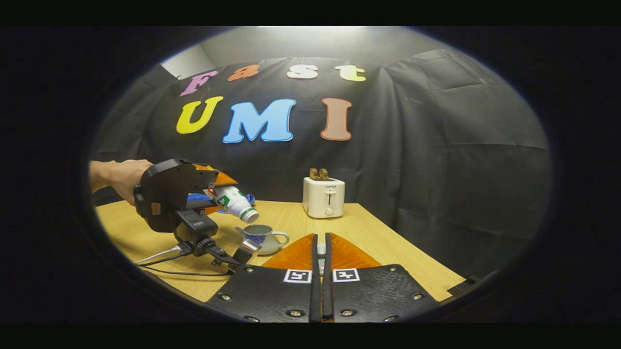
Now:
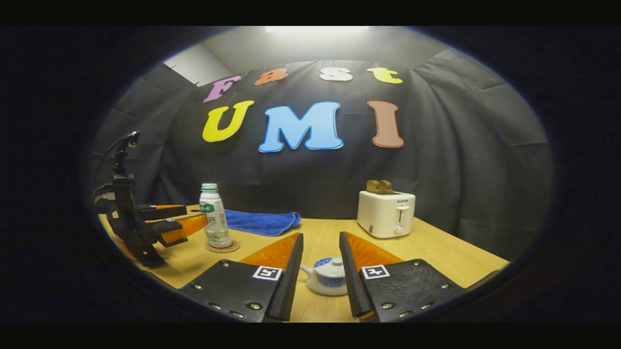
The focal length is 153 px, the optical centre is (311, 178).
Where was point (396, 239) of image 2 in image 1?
[328, 219]
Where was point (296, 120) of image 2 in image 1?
[256, 115]
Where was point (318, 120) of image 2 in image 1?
[274, 116]
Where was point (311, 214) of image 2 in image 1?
[263, 197]
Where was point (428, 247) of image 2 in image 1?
[352, 228]
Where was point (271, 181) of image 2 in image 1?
[232, 167]
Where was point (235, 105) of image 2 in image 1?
[206, 100]
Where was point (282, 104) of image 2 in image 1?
[247, 100]
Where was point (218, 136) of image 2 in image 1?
[189, 129]
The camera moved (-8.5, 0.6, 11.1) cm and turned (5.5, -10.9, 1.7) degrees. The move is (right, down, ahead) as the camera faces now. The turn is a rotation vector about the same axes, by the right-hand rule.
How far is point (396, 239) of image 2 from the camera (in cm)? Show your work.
In image 1: (328, 219)
Lens distortion: too large to triangulate
Estimated depth: about 35.6 cm
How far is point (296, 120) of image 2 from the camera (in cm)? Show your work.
In image 1: (256, 115)
Lens distortion: too large to triangulate
Estimated depth: about 63.1 cm
